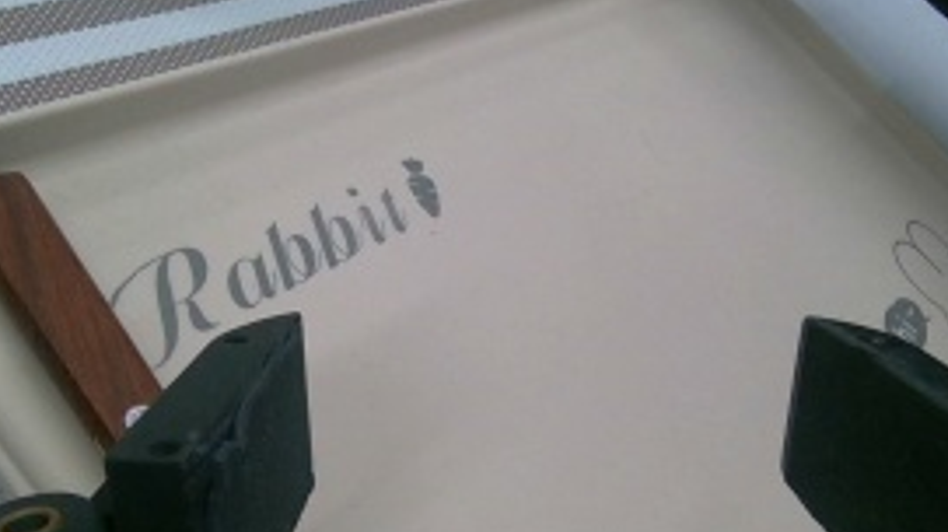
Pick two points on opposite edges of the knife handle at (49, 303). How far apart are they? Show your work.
Real size ~ 1.4 cm
Edges: (24, 320), (88, 278)
Size in pixels = sqrt((88 - 24)**2 + (320 - 278)**2) = 77 px
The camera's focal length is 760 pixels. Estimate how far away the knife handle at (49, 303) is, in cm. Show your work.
Depth = focal length * real size / size in pixels = 760 * 1.4 / 77 = 13.8 cm
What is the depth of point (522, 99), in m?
0.25
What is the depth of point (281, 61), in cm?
20.2
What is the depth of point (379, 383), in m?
0.17
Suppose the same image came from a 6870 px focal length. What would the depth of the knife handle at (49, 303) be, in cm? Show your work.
Depth = focal length * real size / size in pixels = 6870 * 1.4 / 77 = 124.9 cm
